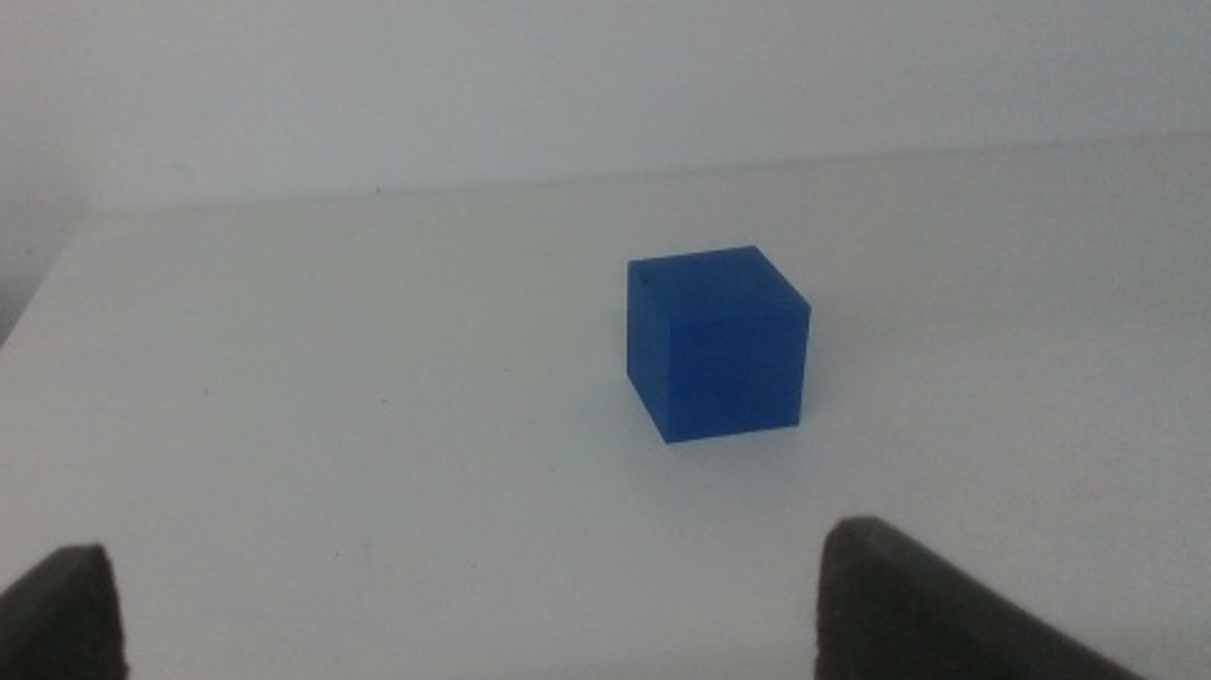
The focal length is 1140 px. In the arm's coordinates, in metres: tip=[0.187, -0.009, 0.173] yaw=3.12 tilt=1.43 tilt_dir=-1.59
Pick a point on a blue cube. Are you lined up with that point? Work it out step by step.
Blue cube: pixel (719, 342)
Spot straight below the gripper: below the picture
Offset right in the picture: about 0.088 m
Offset up in the picture: about 0.254 m
Picture right, in the arm's axes = (cos(yaw), sin(yaw)) = (cos(3.12), sin(3.12)) = (-1.000, 0.022)
Picture up, in the arm's axes = (-sin(yaw), cos(yaw)) = (-0.022, -1.000)
Move = offset right * picture right + offset up * picture up = 0.088 * (-1.000, 0.022) + 0.254 * (-0.022, -1.000) = (-0.094, -0.252) m
New position = tip + move = (0.187, -0.009) + (-0.094, -0.252) = (0.093, -0.261) m
Length of the move = sqrt((-0.094)^2 + (-0.252)^2) = 0.269 m
Lined up (within 0.02 m)? 0.269 >= 0.02, so no
